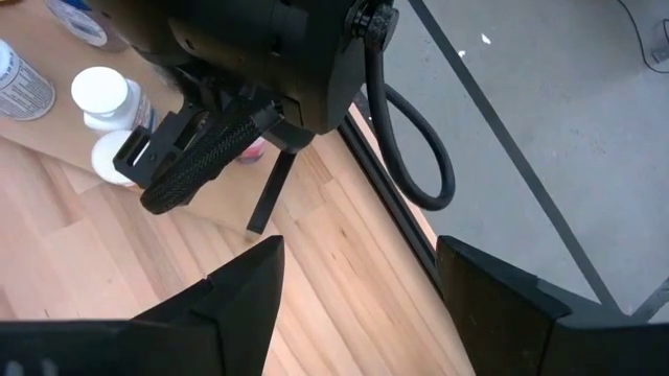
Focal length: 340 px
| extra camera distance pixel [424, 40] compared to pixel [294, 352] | 119 centimeters |
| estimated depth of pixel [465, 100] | 156 centimeters |
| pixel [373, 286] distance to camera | 41 centimeters |
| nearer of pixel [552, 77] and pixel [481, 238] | pixel [481, 238] |
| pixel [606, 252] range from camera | 159 centimeters |
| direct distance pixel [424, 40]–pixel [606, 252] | 131 centimeters |
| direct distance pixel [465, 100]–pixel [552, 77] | 55 centimeters |
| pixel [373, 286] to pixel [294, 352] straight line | 12 centimeters |
